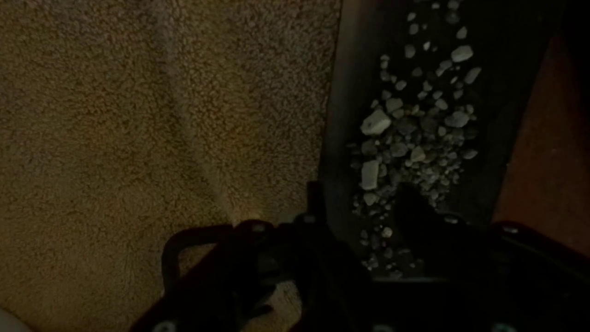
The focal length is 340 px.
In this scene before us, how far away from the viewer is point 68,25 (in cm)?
18.0

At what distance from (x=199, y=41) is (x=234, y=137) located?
5.3 cm

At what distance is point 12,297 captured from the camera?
0.23 metres

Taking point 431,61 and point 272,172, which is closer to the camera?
point 431,61

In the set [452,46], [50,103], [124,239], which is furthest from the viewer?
[124,239]

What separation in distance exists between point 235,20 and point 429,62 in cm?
10.2

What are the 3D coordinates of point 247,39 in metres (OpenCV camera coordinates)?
(-0.027, -0.068, 0.179)

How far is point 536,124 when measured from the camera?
0.20 m

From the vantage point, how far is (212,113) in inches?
7.41

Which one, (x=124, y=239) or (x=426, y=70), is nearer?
(x=426, y=70)

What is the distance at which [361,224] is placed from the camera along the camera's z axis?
199 millimetres

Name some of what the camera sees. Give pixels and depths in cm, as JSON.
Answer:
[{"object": "tray", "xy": [488, 120], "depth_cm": 17.9}]

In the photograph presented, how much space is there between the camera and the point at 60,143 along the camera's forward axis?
200mm

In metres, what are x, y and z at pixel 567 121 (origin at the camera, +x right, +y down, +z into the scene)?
(0.155, -0.027, 0.195)

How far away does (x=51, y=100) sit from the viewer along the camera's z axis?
0.632ft

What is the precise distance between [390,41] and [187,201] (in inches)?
5.80

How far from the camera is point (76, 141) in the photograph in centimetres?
19.9

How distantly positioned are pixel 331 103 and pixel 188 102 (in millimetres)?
79
